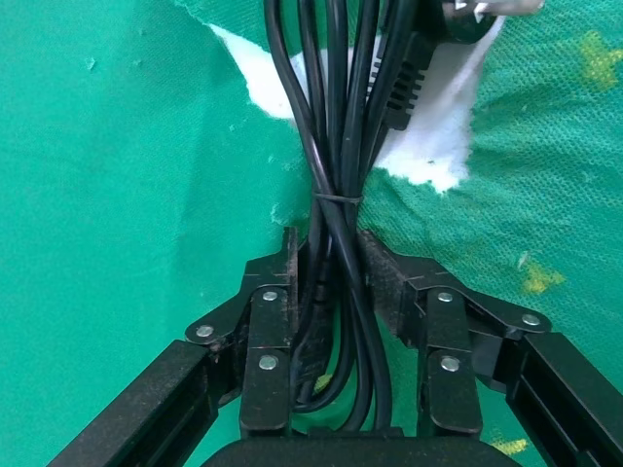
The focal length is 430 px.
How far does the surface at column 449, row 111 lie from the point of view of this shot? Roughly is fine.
Depth: 143 mm.

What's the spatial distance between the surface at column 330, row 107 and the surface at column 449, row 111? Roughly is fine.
My estimate is 41 mm.

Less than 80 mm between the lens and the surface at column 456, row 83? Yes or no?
No.

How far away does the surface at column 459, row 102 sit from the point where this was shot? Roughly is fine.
141 mm, roughly.

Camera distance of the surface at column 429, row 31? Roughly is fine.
Its depth is about 129 mm.

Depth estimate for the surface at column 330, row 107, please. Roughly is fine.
Looks like 135 mm.

